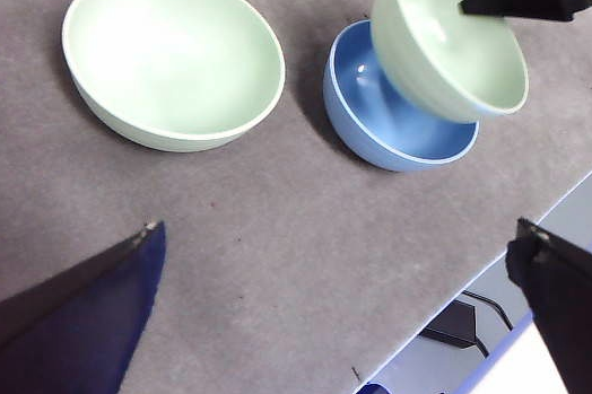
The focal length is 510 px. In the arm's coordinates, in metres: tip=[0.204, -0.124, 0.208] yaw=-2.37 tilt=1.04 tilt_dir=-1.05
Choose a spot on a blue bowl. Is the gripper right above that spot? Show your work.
Blue bowl: pixel (389, 131)
Going straight down, the gripper lands at: (199, 386)
Gap right in the picture ≈ 0.129 m
Gap up in the picture ≈ 0.205 m
Picture right, in the arm's axes = (cos(yaw), sin(yaw)) = (cos(-2.37), sin(-2.37)) = (-0.717, -0.697)
Picture up, in the arm's axes = (-sin(yaw), cos(yaw)) = (0.697, -0.717)
Move = gap right × picture right + gap up × picture up = 0.129 × (-0.717, -0.697) + 0.205 × (0.697, -0.717) = (0.050, -0.237) m
New position = tip + move = (0.204, -0.124) + (0.050, -0.237) = (0.254, -0.361) m
Distance to move = √(0.050² + (-0.237)²) = 0.242 m
Lined up (within 0.02 m)? 0.242 ≥ 0.02, so no
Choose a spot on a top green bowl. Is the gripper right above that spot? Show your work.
Top green bowl: pixel (456, 63)
Going straight down, the gripper lands at: (199, 386)
Gap right in the picture ≈ 0.169 m
Gap up in the picture ≈ 0.251 m
Picture right, in the arm's axes = (cos(yaw), sin(yaw)) = (cos(-2.37), sin(-2.37)) = (-0.717, -0.697)
Picture up, in the arm's axes = (-sin(yaw), cos(yaw)) = (0.697, -0.717)
Move = gap right × picture right + gap up × picture up = 0.169 × (-0.717, -0.697) + 0.251 × (0.697, -0.717) = (0.054, -0.298) m
New position = tip + move = (0.204, -0.124) + (0.054, -0.298) = (0.258, -0.422) m
Distance to move = √(0.054² + (-0.298)²) = 0.303 m
Lined up (within 0.02 m)? 0.303 ≥ 0.02, so no
